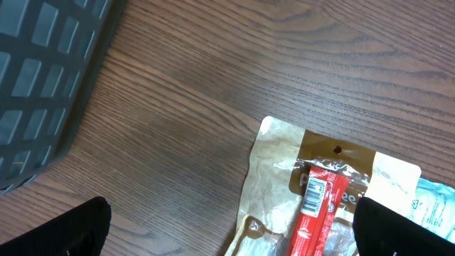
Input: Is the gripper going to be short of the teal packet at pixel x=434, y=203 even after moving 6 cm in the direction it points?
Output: Yes.
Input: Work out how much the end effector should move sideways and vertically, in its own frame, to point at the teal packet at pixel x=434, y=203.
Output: Move the gripper 0.195 m right and 0.086 m down.
